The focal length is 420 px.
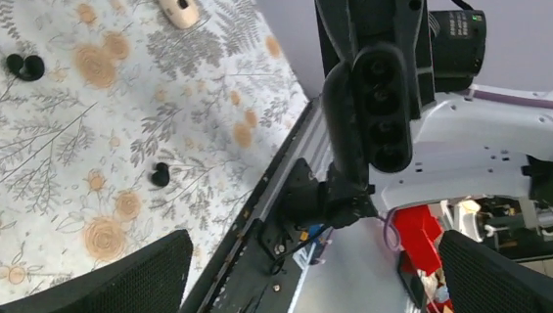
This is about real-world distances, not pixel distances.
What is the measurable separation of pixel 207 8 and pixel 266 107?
0.17 m

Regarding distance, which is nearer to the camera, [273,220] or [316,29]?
[273,220]

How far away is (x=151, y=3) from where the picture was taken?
1.752 ft

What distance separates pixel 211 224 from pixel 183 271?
0.38 metres

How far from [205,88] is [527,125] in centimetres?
38.9

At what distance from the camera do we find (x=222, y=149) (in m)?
0.57

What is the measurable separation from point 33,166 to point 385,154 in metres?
0.30

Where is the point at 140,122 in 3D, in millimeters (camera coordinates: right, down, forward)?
(-144, -35, 471)

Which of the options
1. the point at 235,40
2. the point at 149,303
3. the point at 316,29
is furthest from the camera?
the point at 316,29

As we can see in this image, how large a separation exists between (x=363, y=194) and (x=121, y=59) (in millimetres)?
325

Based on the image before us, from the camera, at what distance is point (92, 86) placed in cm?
43.5

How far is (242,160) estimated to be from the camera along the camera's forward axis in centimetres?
59.6

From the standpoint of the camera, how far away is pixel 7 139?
0.36m

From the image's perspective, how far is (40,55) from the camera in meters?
0.40

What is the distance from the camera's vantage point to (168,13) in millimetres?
542

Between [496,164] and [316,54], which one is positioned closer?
[496,164]

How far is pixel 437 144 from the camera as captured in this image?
0.52 meters

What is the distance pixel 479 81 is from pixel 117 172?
2.103ft

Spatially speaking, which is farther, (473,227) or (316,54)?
(473,227)

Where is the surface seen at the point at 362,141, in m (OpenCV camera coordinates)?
(0.042, -0.007, 0.200)

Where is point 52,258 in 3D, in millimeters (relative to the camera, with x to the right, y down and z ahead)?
(-181, 84, 357)

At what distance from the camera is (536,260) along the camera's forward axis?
4117 mm

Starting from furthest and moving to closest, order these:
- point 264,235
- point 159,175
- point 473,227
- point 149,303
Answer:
point 473,227 > point 264,235 > point 159,175 > point 149,303
